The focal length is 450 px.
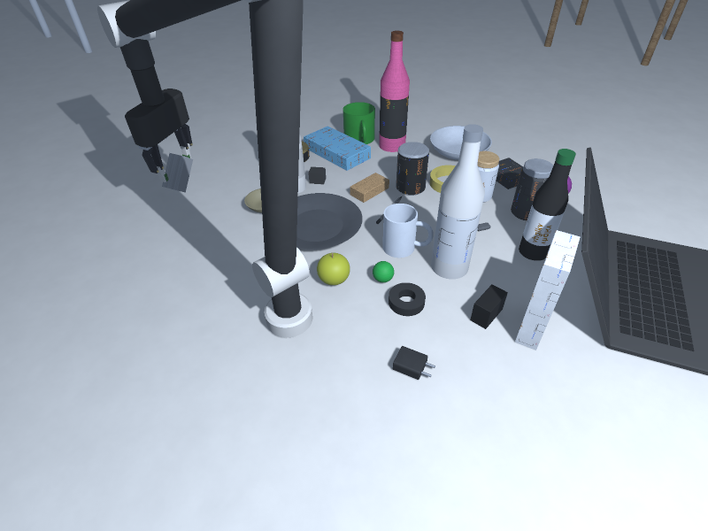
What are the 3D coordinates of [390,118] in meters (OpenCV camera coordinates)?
(0.098, -0.395, 1.197)

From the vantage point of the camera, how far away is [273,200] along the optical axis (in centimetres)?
57.3

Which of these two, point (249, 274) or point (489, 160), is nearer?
point (249, 274)

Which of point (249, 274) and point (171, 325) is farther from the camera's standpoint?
point (249, 274)

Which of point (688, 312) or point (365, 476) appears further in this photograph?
point (688, 312)

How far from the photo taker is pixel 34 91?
1.638 metres

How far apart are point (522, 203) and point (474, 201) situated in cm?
28.7

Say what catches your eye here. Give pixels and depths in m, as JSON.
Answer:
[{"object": "box", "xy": [369, 187], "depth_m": 1.090}, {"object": "bottle", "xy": [459, 210], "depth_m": 0.777}, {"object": "charger", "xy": [411, 363], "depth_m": 0.722}, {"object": "jar", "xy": [529, 186], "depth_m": 0.961}]

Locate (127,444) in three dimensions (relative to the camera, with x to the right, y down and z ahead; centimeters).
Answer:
(-33.1, 26.2, 65.4)

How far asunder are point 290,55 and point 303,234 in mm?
586

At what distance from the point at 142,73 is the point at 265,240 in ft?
1.431

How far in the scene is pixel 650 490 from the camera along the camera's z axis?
1.950 ft

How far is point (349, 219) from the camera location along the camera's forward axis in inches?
40.26

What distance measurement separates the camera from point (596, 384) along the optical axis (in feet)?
2.336

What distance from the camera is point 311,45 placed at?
1.960 m

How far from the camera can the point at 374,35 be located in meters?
2.043

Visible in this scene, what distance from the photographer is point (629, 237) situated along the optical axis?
955 millimetres

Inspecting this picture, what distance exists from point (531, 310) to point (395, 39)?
29.35 inches
